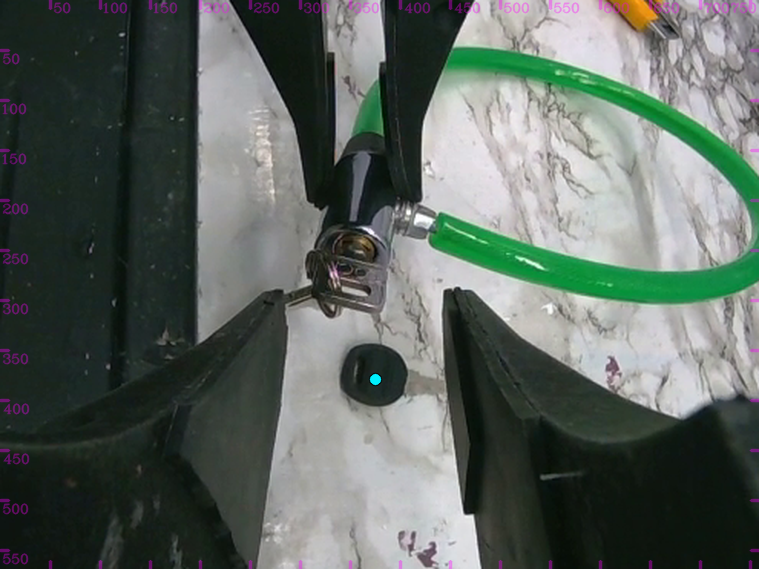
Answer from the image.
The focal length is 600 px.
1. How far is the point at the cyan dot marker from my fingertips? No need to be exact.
122 mm
